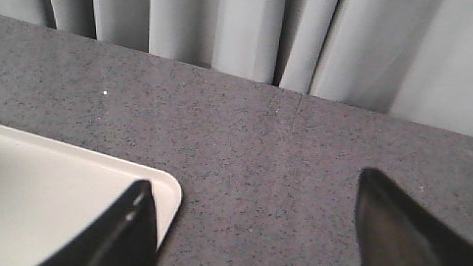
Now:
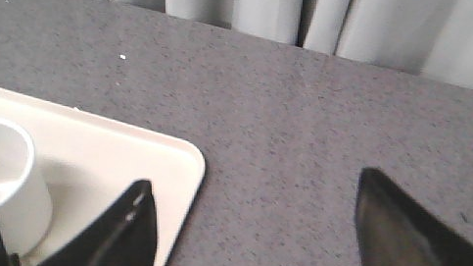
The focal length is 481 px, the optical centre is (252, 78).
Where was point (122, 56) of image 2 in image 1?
[105, 92]
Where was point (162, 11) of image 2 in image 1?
[145, 51]
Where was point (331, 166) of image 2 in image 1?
[303, 197]
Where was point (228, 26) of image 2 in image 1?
[208, 66]
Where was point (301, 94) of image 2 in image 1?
[275, 130]
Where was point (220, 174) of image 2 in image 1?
[197, 203]
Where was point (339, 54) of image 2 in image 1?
[312, 93]
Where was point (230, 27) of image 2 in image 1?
[210, 67]
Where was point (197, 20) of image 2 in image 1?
[178, 59]
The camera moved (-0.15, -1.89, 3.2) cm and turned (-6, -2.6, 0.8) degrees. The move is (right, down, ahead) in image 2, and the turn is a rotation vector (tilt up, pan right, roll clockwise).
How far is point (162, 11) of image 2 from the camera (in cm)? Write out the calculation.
In image 1: (145, 51)
Lens distortion: small
Without the rotation = (145, 51) rotated by (6, 2.6, -0.8) degrees = (166, 2)
Shift in y = 2 − 11 = -9 px, too small to triangulate
Depth by eye ≈ 70.4 cm
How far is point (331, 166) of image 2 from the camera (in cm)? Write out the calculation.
In image 1: (303, 197)
Lens distortion: small
Without the rotation = (303, 197) rotated by (6, 2.6, -0.8) degrees = (325, 144)
Shift in y = 144 − 166 = -22 px
Pixels from centre = 144 − 78 = 66 px
Depth = (focal length × move down − pixels from centre × move ahead) / shift = (481 × (-1.89) − 66 × 3.2) / (-22) = (-909.09 − 211.2) / (-22) = -1120.29 / (-22) = 50.9 cm
